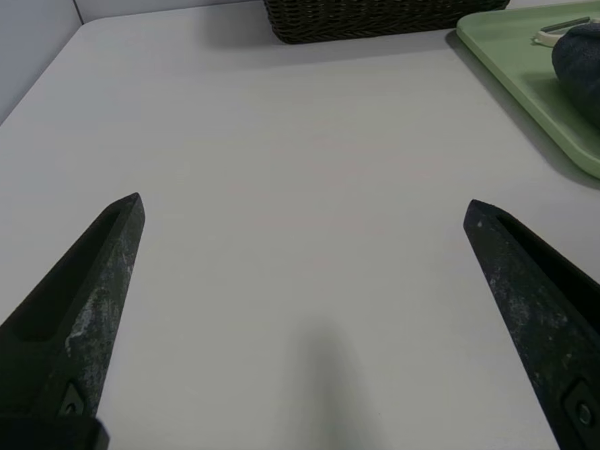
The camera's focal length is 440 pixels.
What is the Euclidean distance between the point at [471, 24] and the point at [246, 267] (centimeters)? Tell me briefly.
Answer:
Around 35.4cm, point to point.
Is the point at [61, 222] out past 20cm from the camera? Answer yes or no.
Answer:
Yes
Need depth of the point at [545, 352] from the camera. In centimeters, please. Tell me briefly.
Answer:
9.1cm or so.
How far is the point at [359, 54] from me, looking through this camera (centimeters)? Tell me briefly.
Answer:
Close to 41.7cm.
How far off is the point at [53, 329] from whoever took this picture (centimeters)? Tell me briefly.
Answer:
About 7.4cm.
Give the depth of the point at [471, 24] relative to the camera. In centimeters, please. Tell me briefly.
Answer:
Roughly 43.1cm from the viewpoint.
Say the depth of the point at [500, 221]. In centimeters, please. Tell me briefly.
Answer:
11.4cm from the camera.
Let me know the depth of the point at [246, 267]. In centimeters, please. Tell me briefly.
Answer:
23.2cm from the camera.
